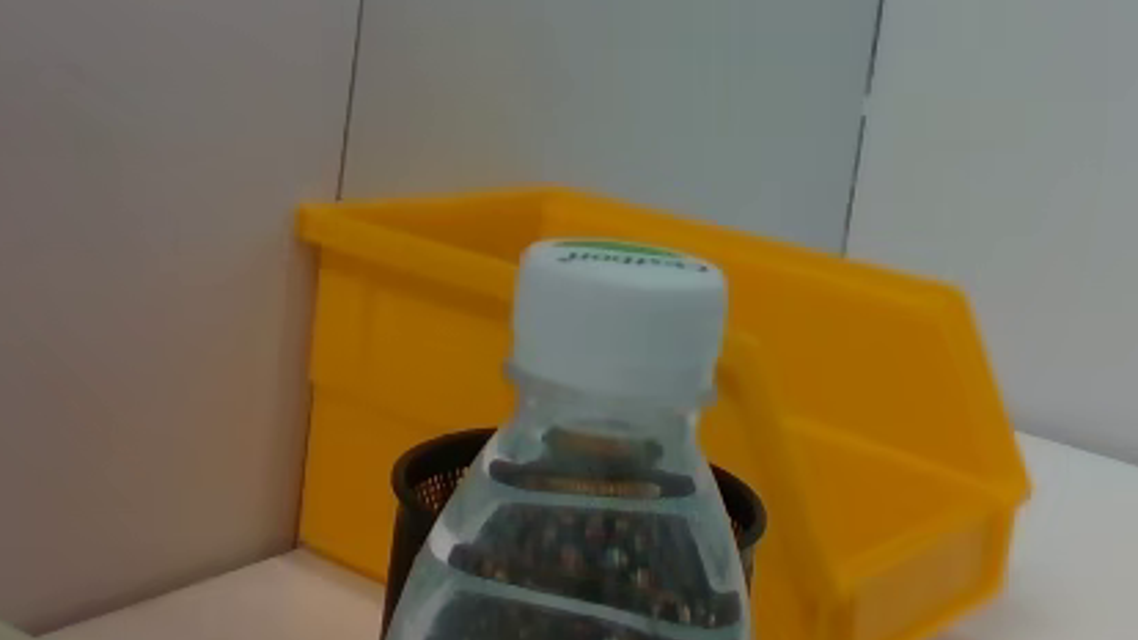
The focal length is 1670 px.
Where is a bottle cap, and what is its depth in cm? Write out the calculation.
Pixel: (614, 320)
Edges: (515, 306), (722, 332)
Apparent span = sqrt((722 - 515)**2 + (332 - 306)**2) = 209 px
Actual span ~ 3.0 cm
Distance = focal length * actual span / apparent span = 1670 * 3.0 / 209 = 24.0 cm
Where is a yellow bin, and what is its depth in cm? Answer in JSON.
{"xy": [858, 410], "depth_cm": 58.9}
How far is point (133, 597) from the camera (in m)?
0.523
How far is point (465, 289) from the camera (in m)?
0.520
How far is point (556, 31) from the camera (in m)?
0.659
